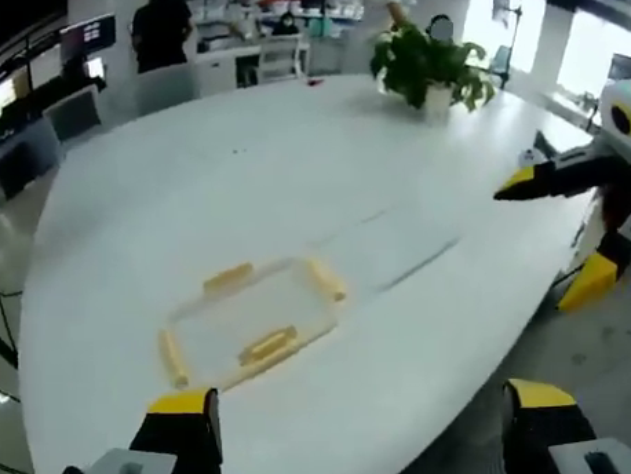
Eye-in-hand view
**Let me know the depth of the potted plant seen at [434, 66]. I need it in cm. Round it.**
65

**If I'm looking through this camera, how far away is the large white table seen at [258, 170] (cm)? Round it.**
52

**Say whether the spot at pixel [434, 166] is located less than 33 cm from the camera that shot this.**
no

**Who's farther from the camera here, the spot at pixel [170, 350] or the spot at pixel [369, 86]?**
spot at pixel [369, 86]

**The spot at pixel [172, 354] or the spot at pixel [152, 177], farther from camera?**
spot at pixel [152, 177]

